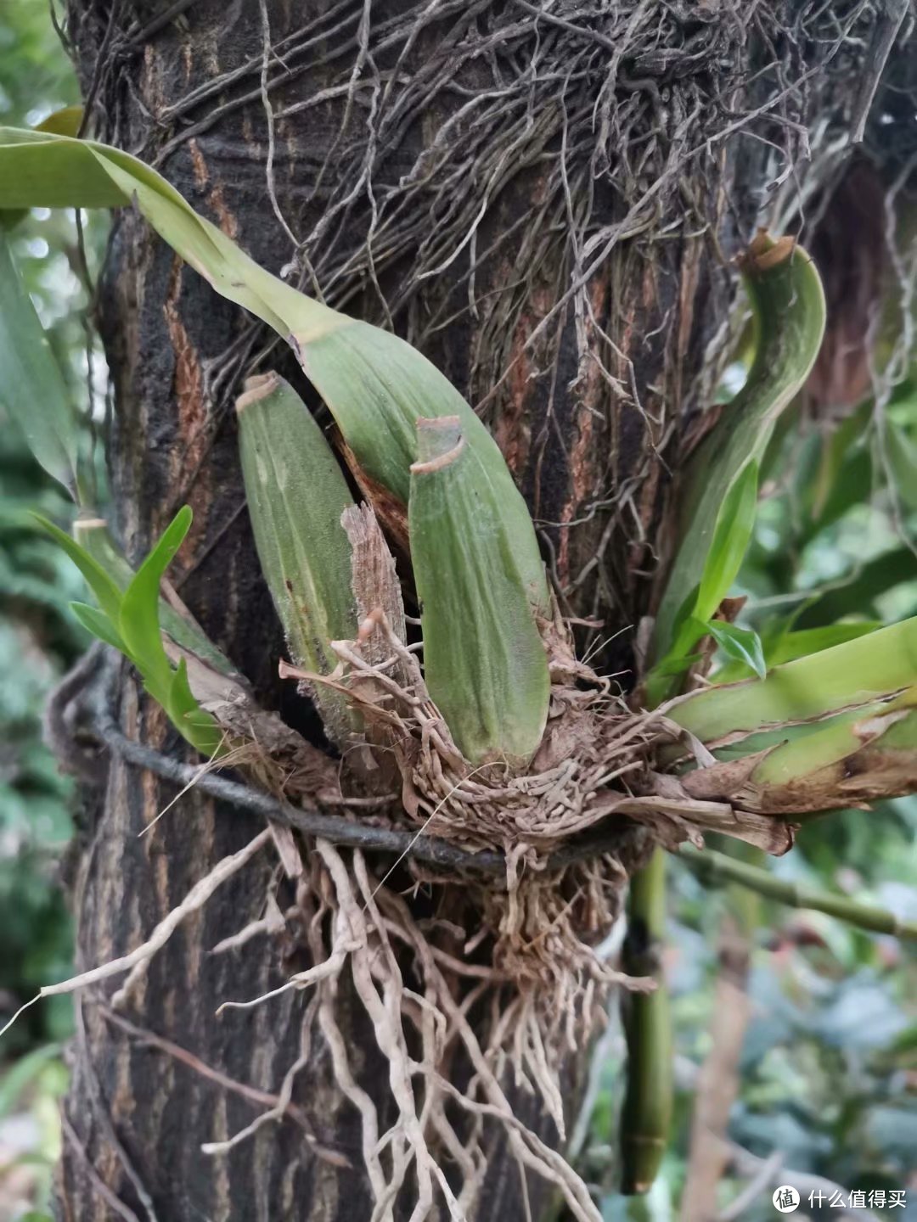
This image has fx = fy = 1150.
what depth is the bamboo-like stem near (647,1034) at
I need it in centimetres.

About 30.2 centimetres.

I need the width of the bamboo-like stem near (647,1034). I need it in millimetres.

About 12 millimetres.

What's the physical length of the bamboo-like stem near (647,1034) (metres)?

About 0.090 metres.

